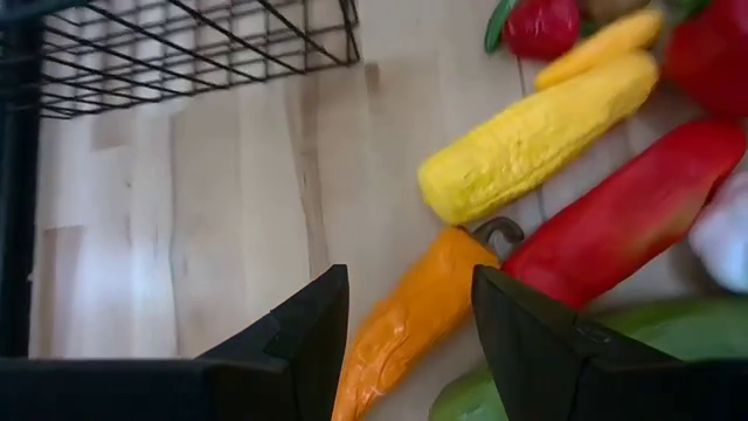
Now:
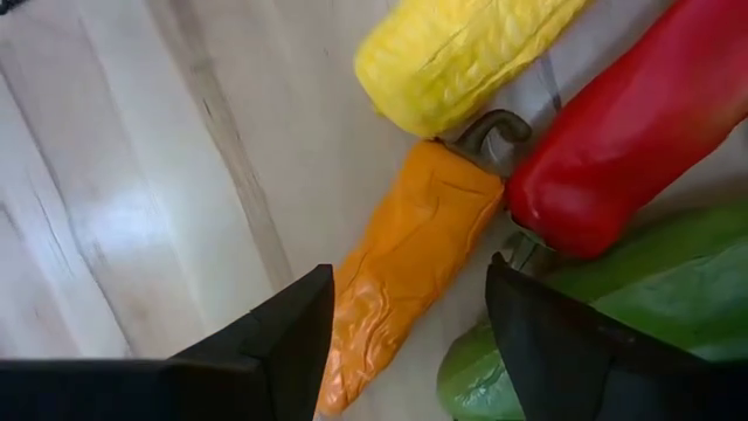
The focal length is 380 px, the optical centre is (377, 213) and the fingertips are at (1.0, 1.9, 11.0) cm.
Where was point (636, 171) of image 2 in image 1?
[586, 268]
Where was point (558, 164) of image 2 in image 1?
[536, 255]
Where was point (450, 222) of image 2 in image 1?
[460, 283]
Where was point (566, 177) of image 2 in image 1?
[541, 264]
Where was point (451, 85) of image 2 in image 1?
[475, 193]
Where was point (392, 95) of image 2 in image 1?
[438, 192]
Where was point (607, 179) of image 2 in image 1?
[567, 270]
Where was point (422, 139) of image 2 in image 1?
[451, 225]
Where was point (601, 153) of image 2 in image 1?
[563, 253]
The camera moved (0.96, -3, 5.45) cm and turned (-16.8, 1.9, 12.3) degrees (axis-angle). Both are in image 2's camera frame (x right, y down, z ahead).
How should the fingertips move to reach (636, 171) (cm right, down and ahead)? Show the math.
In image 1: (586, 268)
Lens distortion: small
Corrected for the turn = (586, 268) rotated by (16.8, -1.9, -12.3) degrees = (568, 112)
Parallax in x = 568 - 636 = -68 px
Pixels from centre = 568 - 377 = 191 px
Depth = (focal length * move right - pixels from centre * move ahead) / parallax = (380 * 0.96 - 191 * 5.45) / (-68) = (364.8 - 1040.95) / (-68) = -676.15 / (-68) = 9.9 cm
Right of the camera = (x - centre x) * depth / focal length = (636 - 377) * 9.9 / 380 = 6.7 cm
Down from the camera = (y - centre y) * depth / focal length = (171 - 213) * 9.9 / 380 = -1.1 cm
Offset = (right, down, depth) - fingertips = (6.7, -1.1, 9.9) - (1.0, 1.9, 11.0) = (5.7, -3.0, -1.1) cm
Would the fingertips close on that exact spot? no
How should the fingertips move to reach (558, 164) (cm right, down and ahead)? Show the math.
In image 1: (536, 255)
Lens distortion: small
Corrected for the turn = (536, 255) rotated by (16.8, -1.9, -12.3) degrees = (518, 109)
Parallax in y = 109 - 164 = -55 px
Pixels from centre = 109 - 213 = -104 px
Depth = (focal length * move down - pixels from centre * move ahead) / parallax = (380 * (-3) - (-104) * 5.45) / (-55) = (-1140 - (-566.8)) / (-55) = -573.2 / (-55) = 10.4 cm
Right of the camera = (x - centre x) * depth / focal length = (558 - 377) * 10.4 / 380 = 5.0 cm
Down from the camera = (y - centre y) * depth / focal length = (164 - 213) * 10.4 / 380 = -1.3 cm
Offset = (right, down, depth) - fingertips = (5.0, -1.3, 10.4) - (1.0, 1.9, 11.0) = (4.0, -3.2, -0.6) cm
Would the fingertips close on that exact spot? no
